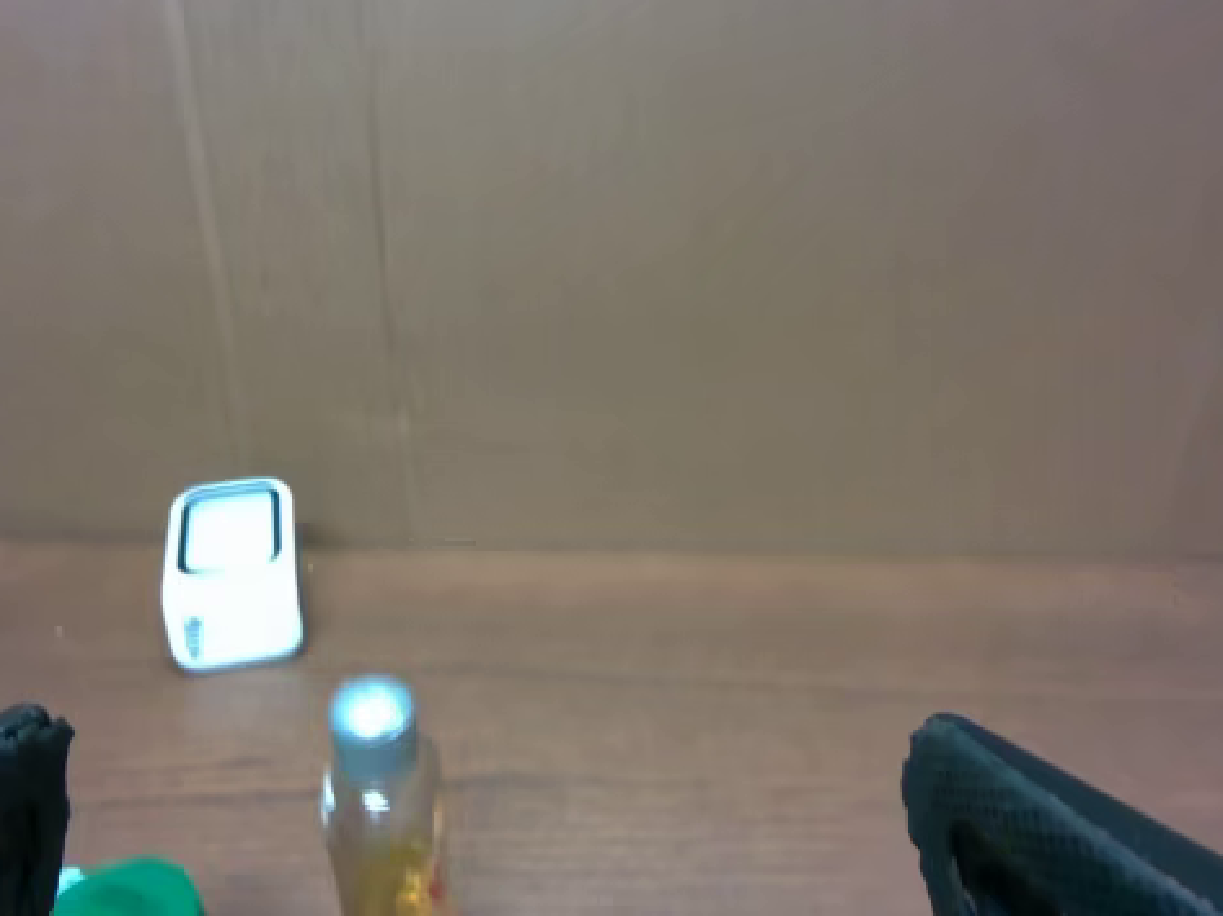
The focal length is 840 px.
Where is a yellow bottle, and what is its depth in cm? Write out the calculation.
Pixel: (378, 798)
Endpoints: (322, 803), (438, 792)
Size in pixels = sqrt((438 - 322)**2 + (803 - 792)**2) = 117 px
Actual size ~ 4.2 cm
Depth = focal length * actual size / size in pixels = 840 * 4.2 / 117 = 30.2 cm
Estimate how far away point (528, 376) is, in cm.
66.2
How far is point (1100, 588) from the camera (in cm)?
62.7
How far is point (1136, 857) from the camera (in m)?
0.06
